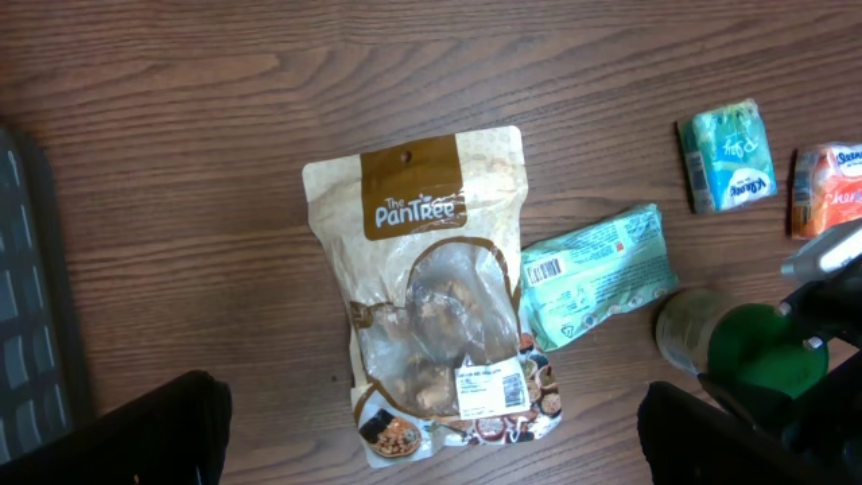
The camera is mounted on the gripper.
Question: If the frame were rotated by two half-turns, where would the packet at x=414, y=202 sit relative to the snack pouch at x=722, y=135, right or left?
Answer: Left

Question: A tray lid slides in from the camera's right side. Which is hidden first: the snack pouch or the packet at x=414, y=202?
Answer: The snack pouch

